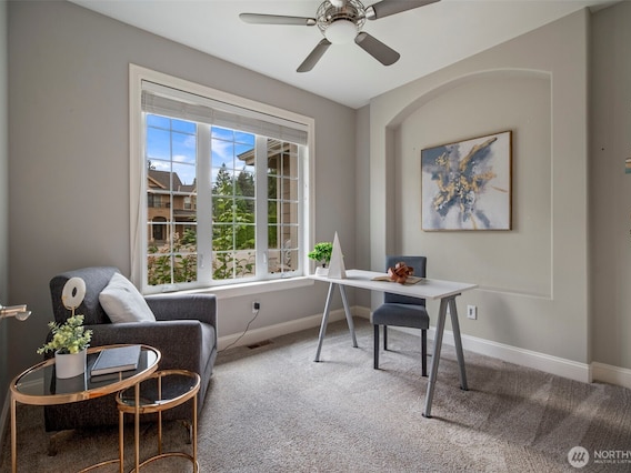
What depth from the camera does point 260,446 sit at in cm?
170

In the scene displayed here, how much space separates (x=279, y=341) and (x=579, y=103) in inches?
129

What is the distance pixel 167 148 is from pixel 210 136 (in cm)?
42

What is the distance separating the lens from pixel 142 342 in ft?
5.48

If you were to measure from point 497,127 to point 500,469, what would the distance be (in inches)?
106

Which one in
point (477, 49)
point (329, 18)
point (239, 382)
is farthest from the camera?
point (477, 49)

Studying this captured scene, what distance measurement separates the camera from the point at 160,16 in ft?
7.87

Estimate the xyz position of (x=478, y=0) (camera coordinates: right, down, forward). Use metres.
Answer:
(1.15, -1.67, 2.25)

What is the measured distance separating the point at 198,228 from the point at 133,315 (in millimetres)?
1298

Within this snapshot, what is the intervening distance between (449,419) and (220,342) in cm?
203

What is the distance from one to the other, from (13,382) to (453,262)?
3.34 meters

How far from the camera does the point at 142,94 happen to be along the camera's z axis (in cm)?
259

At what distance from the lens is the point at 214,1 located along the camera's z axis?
2.24 m

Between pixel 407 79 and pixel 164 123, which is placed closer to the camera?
pixel 164 123

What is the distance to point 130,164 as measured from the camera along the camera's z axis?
8.24ft

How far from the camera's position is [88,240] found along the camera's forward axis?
2.33 m

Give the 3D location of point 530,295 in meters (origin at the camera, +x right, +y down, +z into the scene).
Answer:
(1.85, 0.51, 2.73)

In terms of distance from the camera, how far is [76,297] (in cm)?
141

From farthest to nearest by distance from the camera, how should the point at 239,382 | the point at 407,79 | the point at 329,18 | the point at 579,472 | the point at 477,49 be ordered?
1. the point at 407,79
2. the point at 477,49
3. the point at 239,382
4. the point at 329,18
5. the point at 579,472

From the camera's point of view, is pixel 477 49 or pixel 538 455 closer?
pixel 538 455

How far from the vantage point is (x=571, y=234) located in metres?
2.48

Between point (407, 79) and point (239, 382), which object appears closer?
point (239, 382)

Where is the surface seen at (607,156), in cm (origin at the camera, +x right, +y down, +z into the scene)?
(219, -60, 239)
